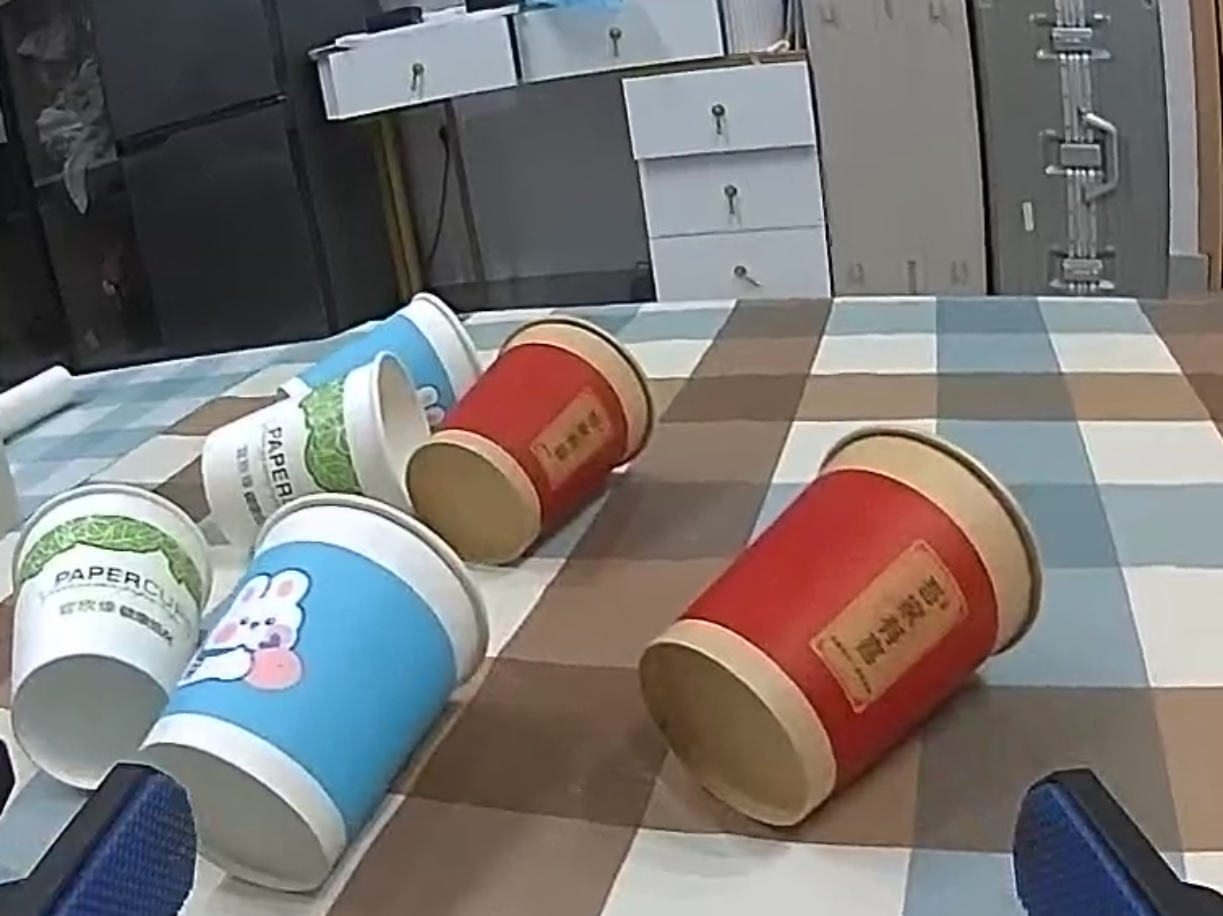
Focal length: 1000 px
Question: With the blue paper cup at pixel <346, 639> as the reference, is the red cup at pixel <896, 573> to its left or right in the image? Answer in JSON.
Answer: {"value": "right"}

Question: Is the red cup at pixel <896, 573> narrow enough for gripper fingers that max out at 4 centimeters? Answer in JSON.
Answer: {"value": false}

